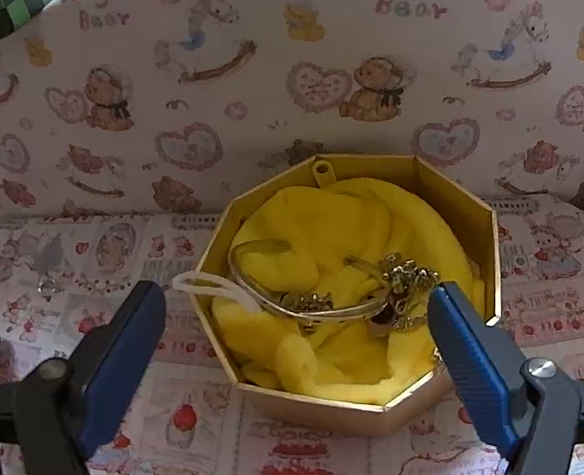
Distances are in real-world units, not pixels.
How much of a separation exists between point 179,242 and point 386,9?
0.17 meters

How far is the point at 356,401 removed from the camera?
0.12 metres

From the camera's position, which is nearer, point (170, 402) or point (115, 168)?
point (170, 402)

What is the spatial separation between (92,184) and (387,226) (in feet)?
0.59

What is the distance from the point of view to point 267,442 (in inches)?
5.93

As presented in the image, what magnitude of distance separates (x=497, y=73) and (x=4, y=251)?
1.086ft

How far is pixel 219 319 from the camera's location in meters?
0.15

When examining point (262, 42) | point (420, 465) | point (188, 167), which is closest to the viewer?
point (420, 465)

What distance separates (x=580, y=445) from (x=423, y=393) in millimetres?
87

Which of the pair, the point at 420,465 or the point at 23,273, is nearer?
the point at 420,465

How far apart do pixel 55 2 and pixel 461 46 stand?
0.19m

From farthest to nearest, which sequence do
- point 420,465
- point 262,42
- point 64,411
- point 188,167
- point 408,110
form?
point 188,167, point 408,110, point 262,42, point 420,465, point 64,411

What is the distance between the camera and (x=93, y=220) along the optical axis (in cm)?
25.0

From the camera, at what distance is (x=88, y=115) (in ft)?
0.61

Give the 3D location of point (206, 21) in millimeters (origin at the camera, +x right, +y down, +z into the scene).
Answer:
(-37, -89, 148)

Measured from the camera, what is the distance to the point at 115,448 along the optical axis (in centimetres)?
15.3

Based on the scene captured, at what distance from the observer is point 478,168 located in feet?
0.66

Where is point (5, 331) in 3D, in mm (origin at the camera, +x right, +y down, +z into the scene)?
(-178, 66, 201)

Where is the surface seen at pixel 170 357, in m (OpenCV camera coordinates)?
(-0.058, 0.059, 0.183)

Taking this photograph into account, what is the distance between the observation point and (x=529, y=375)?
0.07 meters

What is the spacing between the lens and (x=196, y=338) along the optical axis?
0.19 metres

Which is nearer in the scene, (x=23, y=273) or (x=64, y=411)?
(x=64, y=411)

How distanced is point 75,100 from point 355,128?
146 mm
